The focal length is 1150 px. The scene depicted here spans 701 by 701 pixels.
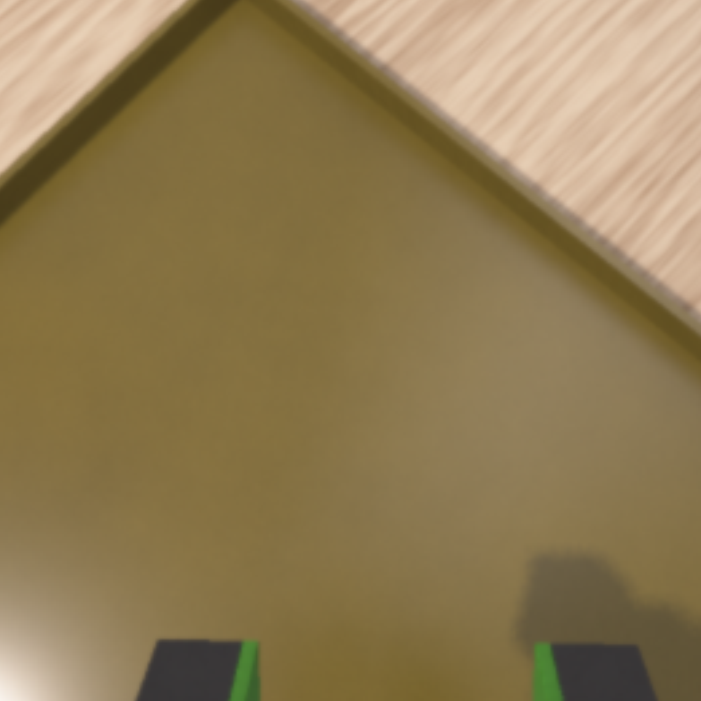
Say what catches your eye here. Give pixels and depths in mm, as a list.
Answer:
- tray (366, 508): 265 mm

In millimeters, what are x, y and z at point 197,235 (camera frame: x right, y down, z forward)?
(-37, -28, 281)

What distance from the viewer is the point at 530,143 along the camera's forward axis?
0.290 metres

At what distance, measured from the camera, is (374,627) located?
259 mm

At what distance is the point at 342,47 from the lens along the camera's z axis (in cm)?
27.8

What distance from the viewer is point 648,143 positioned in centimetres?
28.9

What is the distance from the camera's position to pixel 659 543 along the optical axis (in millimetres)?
263

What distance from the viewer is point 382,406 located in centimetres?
27.0

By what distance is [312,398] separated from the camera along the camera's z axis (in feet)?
0.889

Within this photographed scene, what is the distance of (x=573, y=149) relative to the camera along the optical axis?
28.9 centimetres

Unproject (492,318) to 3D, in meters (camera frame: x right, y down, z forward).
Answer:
(0.034, -0.008, 0.275)

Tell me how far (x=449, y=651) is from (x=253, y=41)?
0.514 feet
